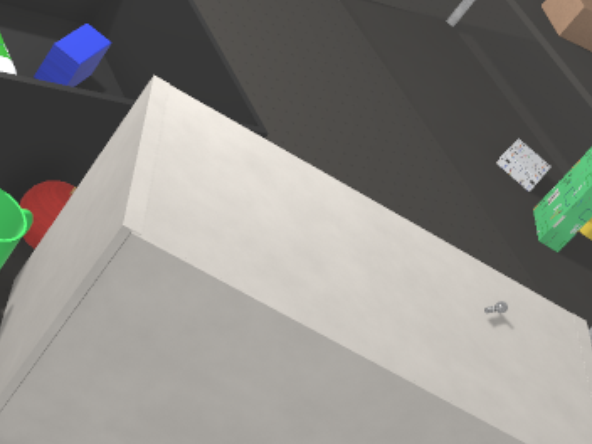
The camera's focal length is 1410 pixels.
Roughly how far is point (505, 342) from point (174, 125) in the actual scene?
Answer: distance from point (505, 342) to point (174, 125) is roughly 0.38 meters
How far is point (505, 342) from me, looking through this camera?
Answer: Point (505, 342) is at a depth of 1.35 meters.
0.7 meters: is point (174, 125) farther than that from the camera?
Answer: yes
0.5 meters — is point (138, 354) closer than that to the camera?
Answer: no
